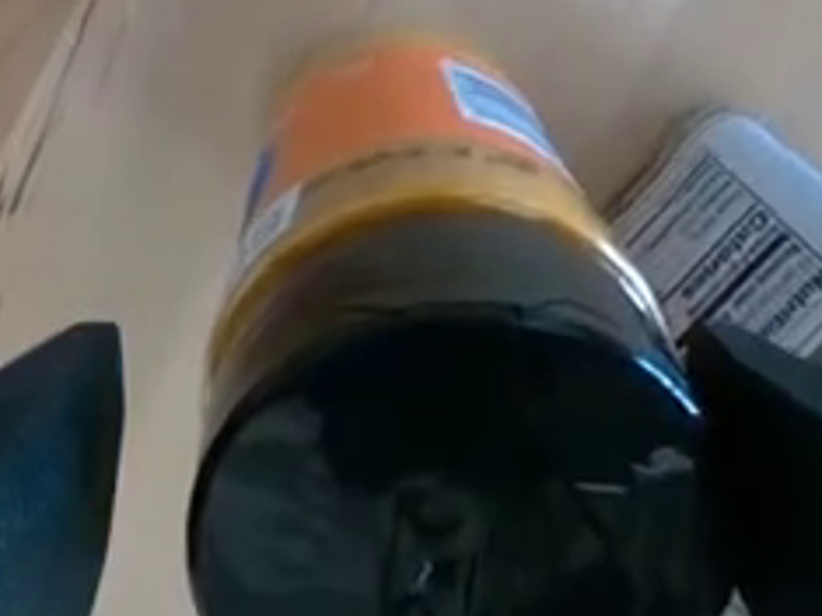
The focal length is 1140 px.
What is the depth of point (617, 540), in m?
0.087
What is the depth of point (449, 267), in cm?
9.1
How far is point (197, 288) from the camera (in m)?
0.202
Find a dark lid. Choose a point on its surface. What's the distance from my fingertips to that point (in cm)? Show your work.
Where the fingertips would meet: pixel (414, 369), depth: about 10.9 cm
Dark lid: pixel (459, 586), depth: about 8.8 cm
Ahead = object depth - fingertip depth = 8.8 - 10.9 = -2.1 cm
Right of the fingertips: about 0.2 cm
Down from the fingertips: about 1.3 cm
Straight-line distance = sqrt(ahead^2 + right^2 + down^2) = sqrt((-2.1)^2 + 0.2^2 + 1.3^2) = 2.5 cm
